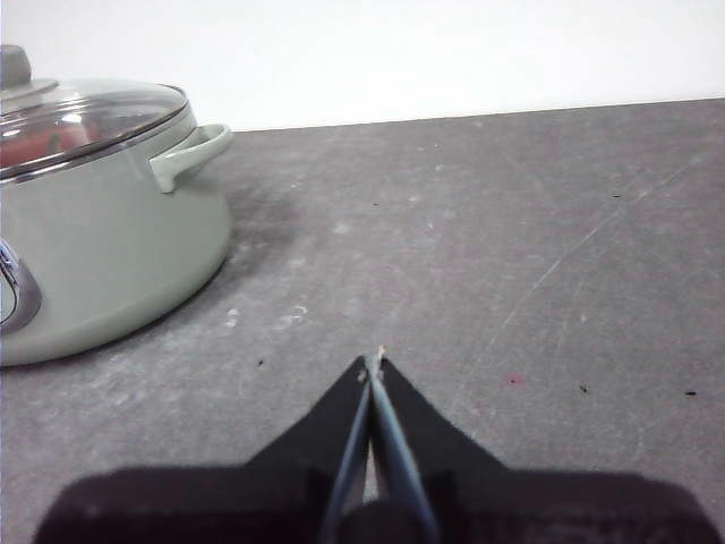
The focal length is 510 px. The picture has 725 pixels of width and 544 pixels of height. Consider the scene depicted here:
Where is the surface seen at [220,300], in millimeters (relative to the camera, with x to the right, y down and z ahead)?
(-119, 24, 404)

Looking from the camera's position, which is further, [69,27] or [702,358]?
[69,27]

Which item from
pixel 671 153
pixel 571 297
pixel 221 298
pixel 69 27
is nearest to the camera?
pixel 571 297

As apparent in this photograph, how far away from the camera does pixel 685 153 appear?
0.53m

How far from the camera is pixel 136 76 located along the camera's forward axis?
81.5 cm

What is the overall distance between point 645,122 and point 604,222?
0.27 meters

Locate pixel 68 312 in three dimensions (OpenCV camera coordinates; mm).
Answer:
(-191, 27, 324)

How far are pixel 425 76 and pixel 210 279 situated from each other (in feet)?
1.51

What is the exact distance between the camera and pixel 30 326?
318 millimetres

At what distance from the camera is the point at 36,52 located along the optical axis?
0.82 m

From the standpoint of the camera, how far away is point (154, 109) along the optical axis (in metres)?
0.43

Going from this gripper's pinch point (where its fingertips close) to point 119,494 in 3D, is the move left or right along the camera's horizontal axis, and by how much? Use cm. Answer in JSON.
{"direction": "left", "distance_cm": 2.6}

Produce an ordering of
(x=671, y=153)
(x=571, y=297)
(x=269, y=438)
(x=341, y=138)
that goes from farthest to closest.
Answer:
(x=341, y=138) → (x=671, y=153) → (x=571, y=297) → (x=269, y=438)

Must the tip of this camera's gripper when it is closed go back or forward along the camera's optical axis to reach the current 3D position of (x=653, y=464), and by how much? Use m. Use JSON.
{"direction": "forward", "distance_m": 0.105}

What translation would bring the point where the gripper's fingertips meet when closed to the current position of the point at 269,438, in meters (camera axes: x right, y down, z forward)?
(-0.056, 0.066, 0.147)

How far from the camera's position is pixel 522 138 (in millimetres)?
629

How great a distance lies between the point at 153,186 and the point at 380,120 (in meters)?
0.50

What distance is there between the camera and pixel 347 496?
9.2cm

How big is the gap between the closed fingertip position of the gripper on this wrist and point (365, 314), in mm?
231

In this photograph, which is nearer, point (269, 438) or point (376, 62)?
point (269, 438)

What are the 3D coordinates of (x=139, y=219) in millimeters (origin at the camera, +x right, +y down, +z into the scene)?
(-152, -33, 336)

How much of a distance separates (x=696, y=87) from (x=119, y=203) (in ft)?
2.31

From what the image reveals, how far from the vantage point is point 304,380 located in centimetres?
31.5

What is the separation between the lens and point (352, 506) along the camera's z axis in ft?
0.33

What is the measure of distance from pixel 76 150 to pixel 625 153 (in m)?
0.51

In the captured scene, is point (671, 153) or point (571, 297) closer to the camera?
point (571, 297)

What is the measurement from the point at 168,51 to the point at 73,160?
0.57 metres
